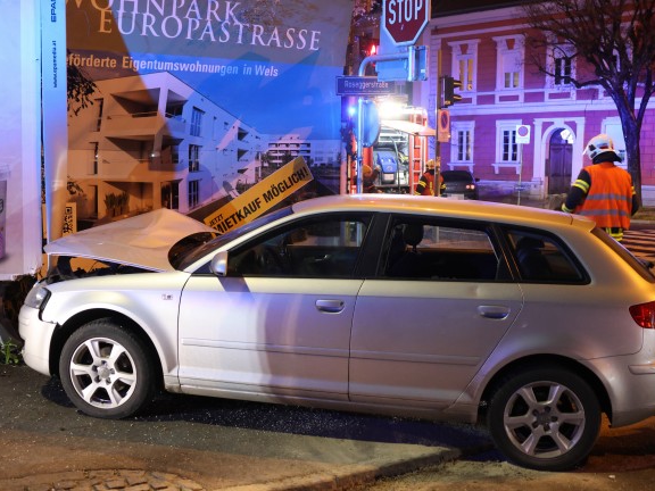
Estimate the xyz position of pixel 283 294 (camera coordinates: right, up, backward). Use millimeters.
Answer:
(-272, -308, -4546)

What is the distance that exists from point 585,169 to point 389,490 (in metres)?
4.20

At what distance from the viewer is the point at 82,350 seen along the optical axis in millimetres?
4944

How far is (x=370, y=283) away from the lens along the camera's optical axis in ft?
14.7

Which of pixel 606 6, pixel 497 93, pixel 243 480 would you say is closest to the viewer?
pixel 243 480

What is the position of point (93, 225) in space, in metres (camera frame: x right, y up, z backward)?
(-2.46, 0.21, -7.72)

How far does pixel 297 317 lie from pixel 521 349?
1.36 metres

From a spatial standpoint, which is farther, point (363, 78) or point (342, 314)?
point (363, 78)

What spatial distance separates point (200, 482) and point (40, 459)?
3.36 ft

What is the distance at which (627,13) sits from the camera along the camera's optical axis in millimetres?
27940

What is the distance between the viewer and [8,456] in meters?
4.36

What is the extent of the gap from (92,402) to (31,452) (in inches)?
23.8

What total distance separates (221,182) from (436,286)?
4564mm

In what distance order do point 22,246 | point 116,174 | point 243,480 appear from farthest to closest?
point 116,174 > point 22,246 > point 243,480

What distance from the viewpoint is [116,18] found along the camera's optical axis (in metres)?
7.61

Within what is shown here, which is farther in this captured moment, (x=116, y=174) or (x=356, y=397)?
(x=116, y=174)

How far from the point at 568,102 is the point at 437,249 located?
31484mm

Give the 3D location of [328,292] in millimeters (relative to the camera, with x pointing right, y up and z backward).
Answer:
(4, -291, -4489)

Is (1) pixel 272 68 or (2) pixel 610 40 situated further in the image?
(2) pixel 610 40

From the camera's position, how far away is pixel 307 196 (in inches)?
353

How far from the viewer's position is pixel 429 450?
4.54 metres

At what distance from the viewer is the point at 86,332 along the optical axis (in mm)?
4908

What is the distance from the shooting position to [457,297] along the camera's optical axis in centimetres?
434
